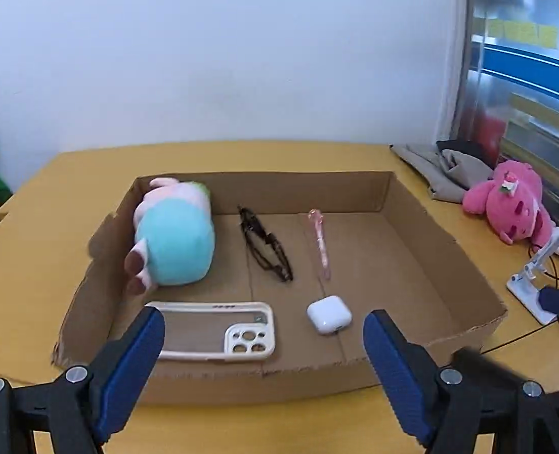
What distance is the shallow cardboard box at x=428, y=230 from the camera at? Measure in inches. Looks like 16.7 inches.
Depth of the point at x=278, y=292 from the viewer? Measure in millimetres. Looks like 387 millimetres.
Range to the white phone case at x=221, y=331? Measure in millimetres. The camera is 325 millimetres from the white phone case at x=221, y=331.
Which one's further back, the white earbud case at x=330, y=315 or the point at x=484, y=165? My answer is the point at x=484, y=165.
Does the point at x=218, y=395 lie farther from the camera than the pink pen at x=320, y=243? no
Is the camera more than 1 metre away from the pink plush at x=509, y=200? no
